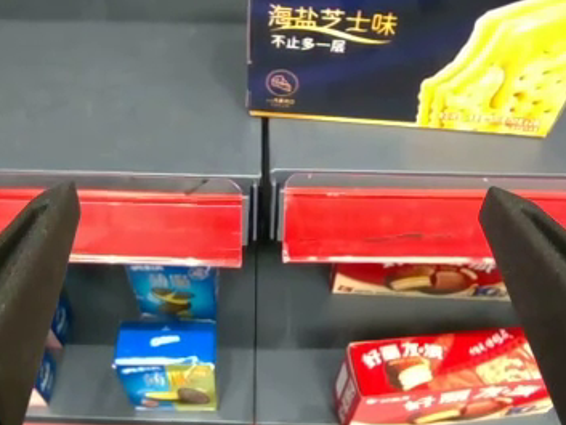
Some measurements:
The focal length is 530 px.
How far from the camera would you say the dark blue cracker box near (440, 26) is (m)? Approximately 0.239 metres.
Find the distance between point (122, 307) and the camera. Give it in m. It's about 0.666 metres away.
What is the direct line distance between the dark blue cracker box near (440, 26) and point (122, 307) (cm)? Straight line: 55.0 centimetres.
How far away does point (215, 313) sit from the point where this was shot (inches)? 24.9 inches, roughly.
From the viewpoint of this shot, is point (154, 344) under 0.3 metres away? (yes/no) no
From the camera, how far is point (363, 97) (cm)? The camera is 27.2 centimetres from point (363, 97).
